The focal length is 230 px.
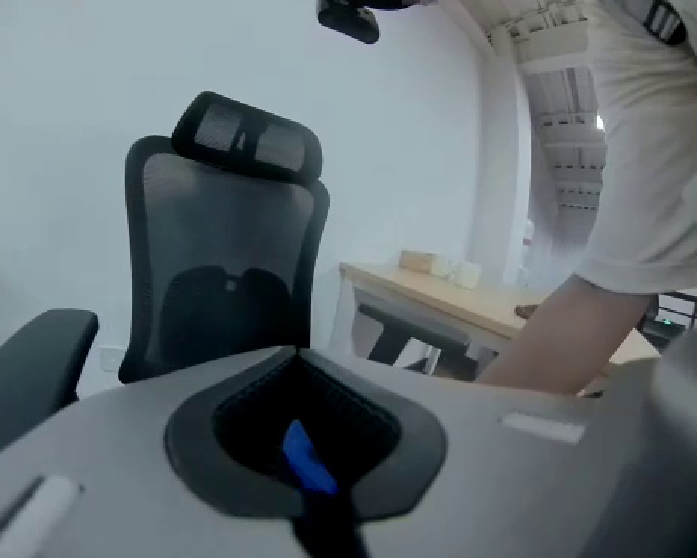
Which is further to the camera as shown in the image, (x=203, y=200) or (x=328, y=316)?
(x=328, y=316)

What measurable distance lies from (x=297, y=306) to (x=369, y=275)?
0.907 feet

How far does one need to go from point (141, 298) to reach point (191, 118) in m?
0.34

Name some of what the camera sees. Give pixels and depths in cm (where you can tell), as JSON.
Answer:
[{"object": "chair", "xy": [226, 251], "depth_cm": 42.0}, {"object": "blue cloth", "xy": [306, 452]}]

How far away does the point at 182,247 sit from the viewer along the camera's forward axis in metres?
0.36

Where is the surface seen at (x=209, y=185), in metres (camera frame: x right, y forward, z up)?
(-0.272, 0.371, 0.183)

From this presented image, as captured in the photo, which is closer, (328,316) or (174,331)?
(174,331)

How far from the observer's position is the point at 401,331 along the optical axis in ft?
1.55

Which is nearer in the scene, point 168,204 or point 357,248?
point 168,204

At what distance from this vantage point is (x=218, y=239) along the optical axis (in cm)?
40.6

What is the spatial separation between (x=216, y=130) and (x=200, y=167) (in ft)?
0.26

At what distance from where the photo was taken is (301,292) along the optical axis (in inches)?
21.97

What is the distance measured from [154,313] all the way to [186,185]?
258 millimetres

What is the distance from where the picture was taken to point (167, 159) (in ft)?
0.98

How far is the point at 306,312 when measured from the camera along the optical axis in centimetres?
57.6

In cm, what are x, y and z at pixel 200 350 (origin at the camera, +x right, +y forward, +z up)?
(-29.5, 40.2, -15.6)

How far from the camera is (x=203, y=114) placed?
0.945ft

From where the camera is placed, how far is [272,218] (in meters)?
0.48
